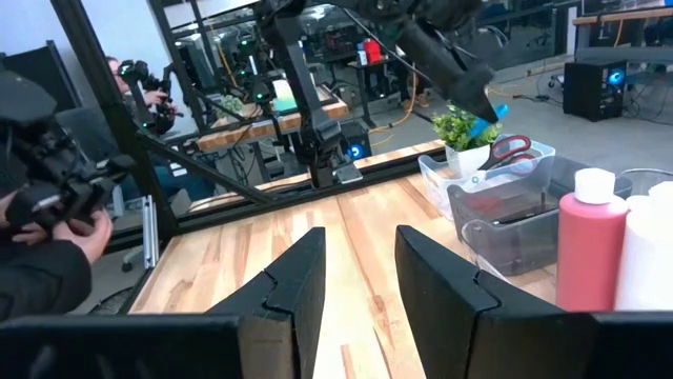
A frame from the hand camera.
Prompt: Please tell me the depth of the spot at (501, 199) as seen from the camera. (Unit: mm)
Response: about 543 mm

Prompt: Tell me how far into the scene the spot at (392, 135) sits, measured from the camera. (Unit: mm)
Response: about 3642 mm

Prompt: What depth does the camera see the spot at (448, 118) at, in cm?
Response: about 66.6 cm

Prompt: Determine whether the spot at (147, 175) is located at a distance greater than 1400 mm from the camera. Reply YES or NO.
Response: NO

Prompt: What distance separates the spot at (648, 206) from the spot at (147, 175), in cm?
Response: about 78.9 cm

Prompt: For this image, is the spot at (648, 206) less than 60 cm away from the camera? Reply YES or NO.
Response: YES

